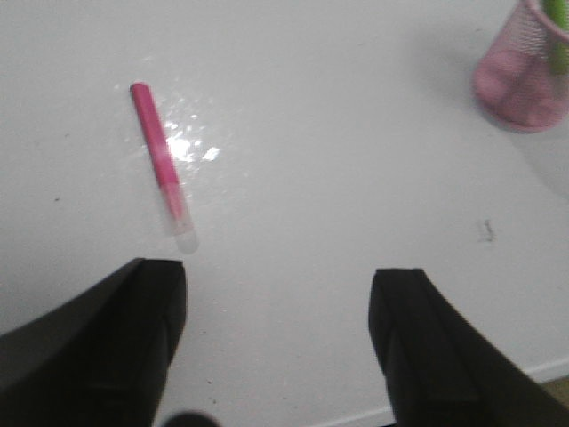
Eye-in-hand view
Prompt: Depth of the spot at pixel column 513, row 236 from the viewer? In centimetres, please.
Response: 32.0 cm

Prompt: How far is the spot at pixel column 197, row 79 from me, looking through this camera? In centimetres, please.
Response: 36.4 cm

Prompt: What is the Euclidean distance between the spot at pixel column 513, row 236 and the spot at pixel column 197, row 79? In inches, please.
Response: 10.8 in

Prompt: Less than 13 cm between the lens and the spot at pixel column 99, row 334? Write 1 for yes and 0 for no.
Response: 1

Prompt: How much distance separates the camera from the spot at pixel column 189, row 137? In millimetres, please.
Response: 342 mm

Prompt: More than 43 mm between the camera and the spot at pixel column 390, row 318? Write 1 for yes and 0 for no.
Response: 1

